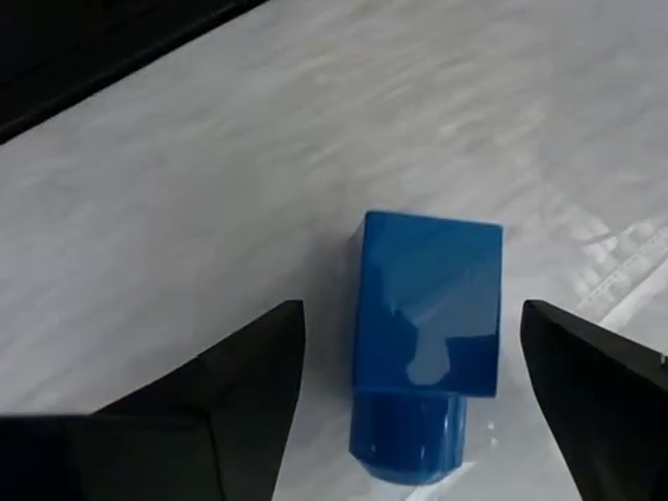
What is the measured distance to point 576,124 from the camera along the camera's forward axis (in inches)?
5.53

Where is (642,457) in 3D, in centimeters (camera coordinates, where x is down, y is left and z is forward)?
(3.1, -4.6, 6.3)

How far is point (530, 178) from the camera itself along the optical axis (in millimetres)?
137

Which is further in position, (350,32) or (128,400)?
(350,32)

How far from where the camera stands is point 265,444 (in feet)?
0.26

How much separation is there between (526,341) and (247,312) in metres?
0.07

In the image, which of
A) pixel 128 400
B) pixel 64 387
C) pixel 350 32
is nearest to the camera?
pixel 128 400

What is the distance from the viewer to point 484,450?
0.12 metres

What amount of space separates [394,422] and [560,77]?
0.398ft

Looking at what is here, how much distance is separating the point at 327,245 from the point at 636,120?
0.11 m

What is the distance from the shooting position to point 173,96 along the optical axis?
5.26 inches

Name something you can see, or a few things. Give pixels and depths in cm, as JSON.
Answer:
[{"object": "small blue block", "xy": [426, 313], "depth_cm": 9.5}]

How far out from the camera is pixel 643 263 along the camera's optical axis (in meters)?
0.13

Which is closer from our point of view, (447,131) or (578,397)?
(578,397)

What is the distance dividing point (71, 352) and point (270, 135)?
0.08m

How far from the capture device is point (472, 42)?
5.62 inches

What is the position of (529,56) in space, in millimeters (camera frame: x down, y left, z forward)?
(-64, -64, 143)

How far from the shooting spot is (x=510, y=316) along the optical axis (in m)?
0.13
